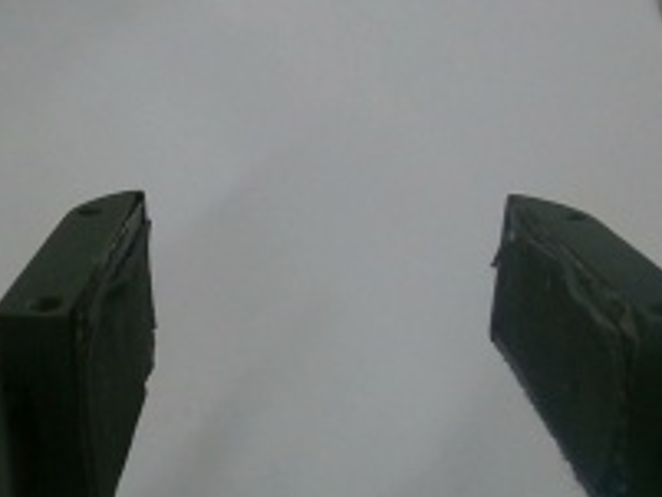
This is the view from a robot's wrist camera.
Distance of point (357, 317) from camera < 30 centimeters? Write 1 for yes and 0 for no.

1

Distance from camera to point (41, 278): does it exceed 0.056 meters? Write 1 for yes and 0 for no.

1

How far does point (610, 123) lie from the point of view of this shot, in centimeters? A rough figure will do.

23 centimeters

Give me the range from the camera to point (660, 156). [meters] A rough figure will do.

0.23 meters

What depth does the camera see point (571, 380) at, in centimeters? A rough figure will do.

9 centimeters

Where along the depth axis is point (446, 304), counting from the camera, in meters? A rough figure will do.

0.20 meters

